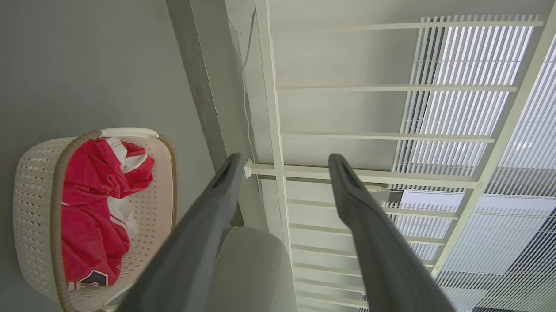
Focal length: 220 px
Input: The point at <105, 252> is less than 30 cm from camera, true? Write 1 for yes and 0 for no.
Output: 0
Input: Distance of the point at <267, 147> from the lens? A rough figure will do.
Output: Approximately 121 cm
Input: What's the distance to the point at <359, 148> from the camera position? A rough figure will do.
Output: Approximately 107 cm
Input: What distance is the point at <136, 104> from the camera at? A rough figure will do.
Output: Approximately 51 cm
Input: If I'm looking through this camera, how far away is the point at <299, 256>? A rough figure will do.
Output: Approximately 139 cm
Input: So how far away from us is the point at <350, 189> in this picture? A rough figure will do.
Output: Approximately 8 cm
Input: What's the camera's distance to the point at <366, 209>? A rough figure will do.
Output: Approximately 7 cm
